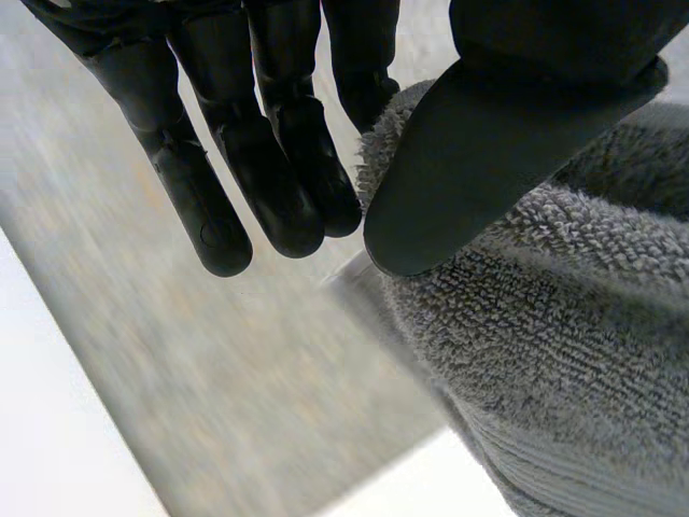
Operator: Point (117, 235) and point (58, 425): which is further from the camera? Reply in plain English.
Robot: Of point (117, 235) and point (58, 425), the one farther from the camera is point (117, 235).
Operator: How far into the scene is point (208, 329), counting from the camera? Reply in plain English.
Robot: The distance between the lens and point (208, 329) is 67.3 centimetres.
Operator: what depth is point (143, 386) at
Reply in plain English.
Robot: The z-distance from the camera to point (143, 386) is 65.6 centimetres.
Operator: Point (213, 312) — depth? Reply in plain English.
Robot: In this image, the depth of point (213, 312) is roughly 67.6 centimetres.
Operator: From this vantage point, how far off is point (186, 339)? Reply in plain English.
Robot: Seen from the camera, point (186, 339) lies at a depth of 66.8 centimetres.
